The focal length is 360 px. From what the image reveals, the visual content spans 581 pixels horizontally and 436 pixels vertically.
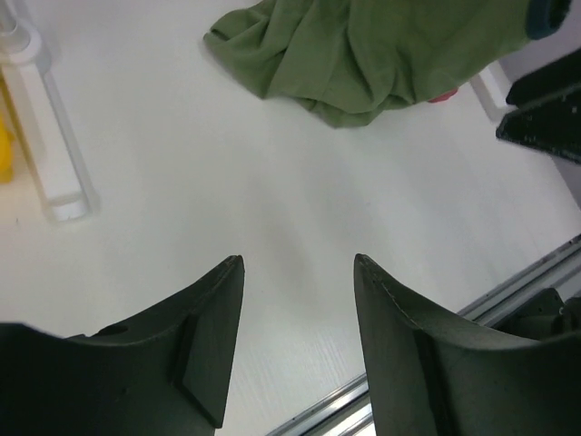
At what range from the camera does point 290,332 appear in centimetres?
37.6

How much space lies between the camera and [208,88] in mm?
423

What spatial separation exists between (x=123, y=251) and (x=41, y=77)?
18.8cm

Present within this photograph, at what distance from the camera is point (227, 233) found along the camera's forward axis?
382 millimetres

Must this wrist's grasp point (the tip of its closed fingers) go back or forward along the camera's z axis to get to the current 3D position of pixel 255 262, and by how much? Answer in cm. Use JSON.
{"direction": "forward", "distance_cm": 23.5}

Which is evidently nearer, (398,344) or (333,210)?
(398,344)

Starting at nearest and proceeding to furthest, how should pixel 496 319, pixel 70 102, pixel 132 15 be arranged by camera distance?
pixel 70 102 < pixel 132 15 < pixel 496 319

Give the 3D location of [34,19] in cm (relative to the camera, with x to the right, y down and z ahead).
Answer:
(-27.8, -21.3, 37.5)

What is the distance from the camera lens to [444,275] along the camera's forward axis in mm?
464

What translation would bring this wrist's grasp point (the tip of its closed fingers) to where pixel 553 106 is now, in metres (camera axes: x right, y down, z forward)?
(0.136, -0.079, 0.037)

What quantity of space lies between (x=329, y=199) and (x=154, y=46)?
275mm

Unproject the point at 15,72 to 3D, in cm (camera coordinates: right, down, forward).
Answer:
(-26.7, -14.0, 33.5)

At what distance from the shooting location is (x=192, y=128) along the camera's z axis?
40.1 centimetres

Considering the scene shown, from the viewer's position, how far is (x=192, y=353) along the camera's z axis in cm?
8.1

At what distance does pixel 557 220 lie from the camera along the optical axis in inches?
22.55

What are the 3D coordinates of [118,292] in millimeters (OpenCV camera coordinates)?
(-166, 70, 331)

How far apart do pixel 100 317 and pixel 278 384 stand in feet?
0.60

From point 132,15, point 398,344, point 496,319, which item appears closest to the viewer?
point 398,344

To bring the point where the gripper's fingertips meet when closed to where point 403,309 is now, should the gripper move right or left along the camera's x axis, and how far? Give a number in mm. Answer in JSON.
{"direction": "right", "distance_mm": 26}

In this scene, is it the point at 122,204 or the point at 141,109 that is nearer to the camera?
the point at 122,204

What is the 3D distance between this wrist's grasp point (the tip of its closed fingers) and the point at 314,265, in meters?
0.26

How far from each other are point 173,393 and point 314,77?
0.41 metres

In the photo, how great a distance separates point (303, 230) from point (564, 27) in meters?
0.56

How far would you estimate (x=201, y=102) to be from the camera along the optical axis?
1.360 ft

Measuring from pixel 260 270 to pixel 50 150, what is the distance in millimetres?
233

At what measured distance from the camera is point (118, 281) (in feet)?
1.10

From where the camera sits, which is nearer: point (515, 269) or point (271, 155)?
point (271, 155)
